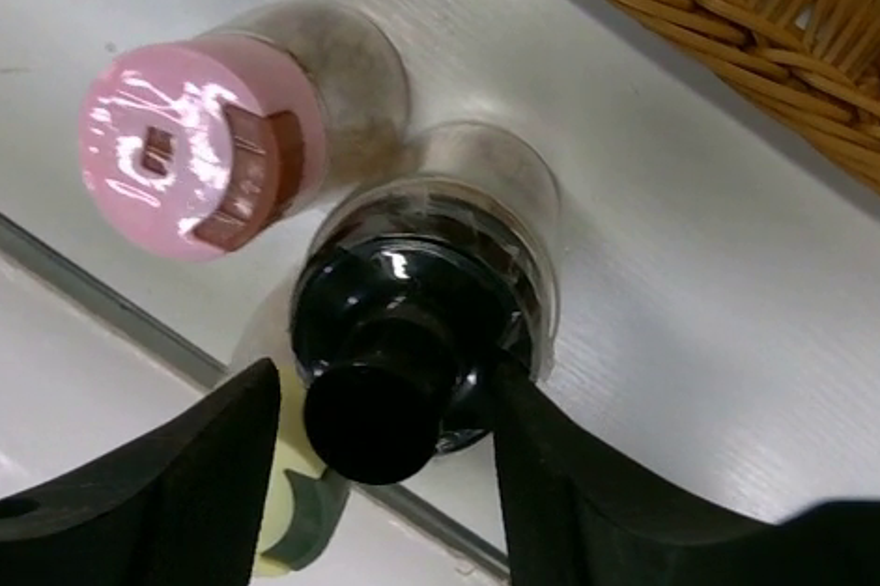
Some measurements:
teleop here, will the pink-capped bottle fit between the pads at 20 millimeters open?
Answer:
no
